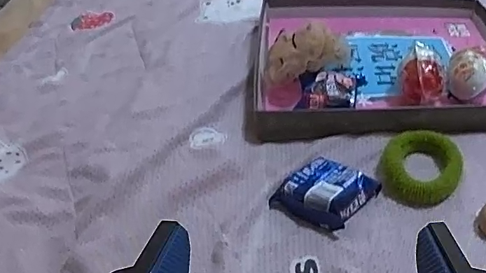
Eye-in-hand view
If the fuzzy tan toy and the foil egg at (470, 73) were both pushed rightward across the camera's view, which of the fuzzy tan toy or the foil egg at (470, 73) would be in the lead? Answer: The foil egg.
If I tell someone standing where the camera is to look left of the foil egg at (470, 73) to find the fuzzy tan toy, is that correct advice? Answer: Yes.
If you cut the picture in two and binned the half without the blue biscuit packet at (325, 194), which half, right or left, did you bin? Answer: Left.
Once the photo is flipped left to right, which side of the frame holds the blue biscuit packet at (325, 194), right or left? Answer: Left.
